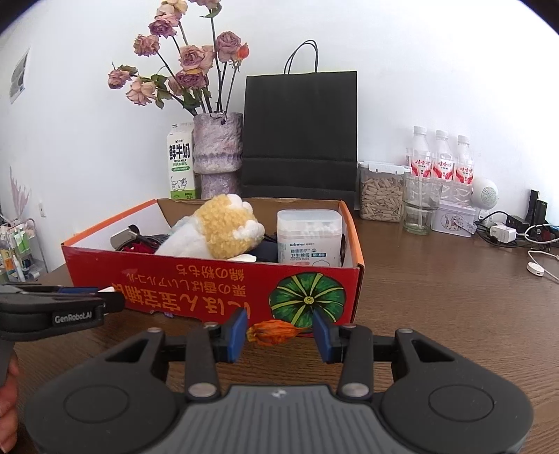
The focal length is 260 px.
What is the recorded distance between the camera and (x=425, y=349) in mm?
75

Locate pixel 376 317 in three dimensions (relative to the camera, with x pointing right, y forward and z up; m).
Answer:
(0.094, 0.237, -0.063)

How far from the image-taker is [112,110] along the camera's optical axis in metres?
0.701

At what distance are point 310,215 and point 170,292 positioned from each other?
0.157 m

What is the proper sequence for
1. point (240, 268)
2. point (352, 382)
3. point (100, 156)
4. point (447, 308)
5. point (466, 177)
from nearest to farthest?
point (352, 382) → point (240, 268) → point (447, 308) → point (466, 177) → point (100, 156)

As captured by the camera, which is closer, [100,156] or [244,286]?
[244,286]

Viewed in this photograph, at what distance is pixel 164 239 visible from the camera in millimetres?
321

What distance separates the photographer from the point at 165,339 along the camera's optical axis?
0.085 meters

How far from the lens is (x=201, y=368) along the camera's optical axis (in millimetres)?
65

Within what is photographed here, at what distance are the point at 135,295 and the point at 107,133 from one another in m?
0.871

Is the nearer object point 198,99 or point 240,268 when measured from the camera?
point 240,268

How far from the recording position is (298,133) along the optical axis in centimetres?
51.0

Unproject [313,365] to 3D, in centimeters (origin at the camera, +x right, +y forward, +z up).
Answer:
(2.6, 18.5, -8.7)

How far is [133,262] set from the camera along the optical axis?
208 millimetres

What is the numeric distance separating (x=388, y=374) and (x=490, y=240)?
48.1cm

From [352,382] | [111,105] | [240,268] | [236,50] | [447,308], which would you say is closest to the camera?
[352,382]

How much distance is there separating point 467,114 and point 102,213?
1297mm

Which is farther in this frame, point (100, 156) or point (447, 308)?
point (100, 156)

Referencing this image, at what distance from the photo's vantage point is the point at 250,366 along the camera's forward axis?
18.5cm

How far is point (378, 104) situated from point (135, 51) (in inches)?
24.20

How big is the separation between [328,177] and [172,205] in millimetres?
317

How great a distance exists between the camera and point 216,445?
0.038m

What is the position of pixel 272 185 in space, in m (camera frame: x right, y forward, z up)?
(-0.017, 0.562, 0.147)
